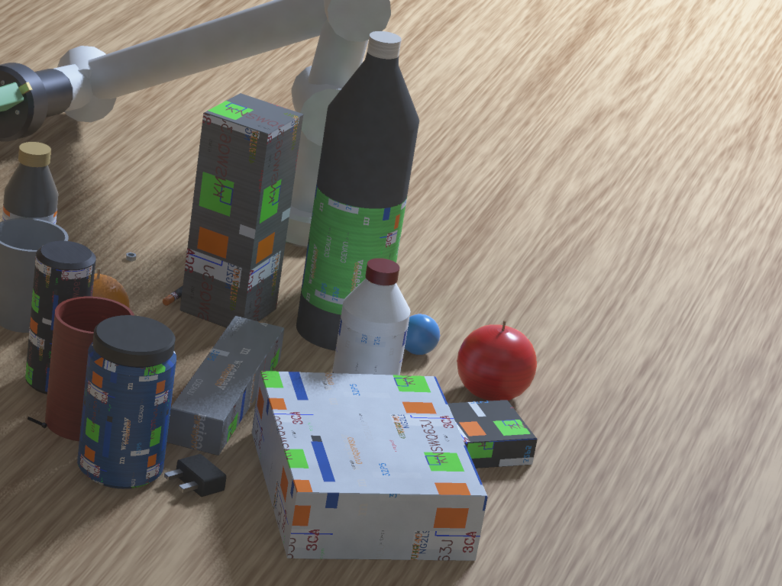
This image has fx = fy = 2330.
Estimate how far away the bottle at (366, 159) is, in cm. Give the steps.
True size ≈ 25.8 cm
Opposite edges: (346, 296), (385, 31)
Size in the image = sqrt((385 - 346)^2 + (296 - 31)^2) = 268 px
Depth = focal length * true size / size in the image = 2330 * 25.8 / 268 = 224.3 cm
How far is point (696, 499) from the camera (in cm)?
210.5
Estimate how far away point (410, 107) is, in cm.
218.0
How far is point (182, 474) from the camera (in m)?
1.997
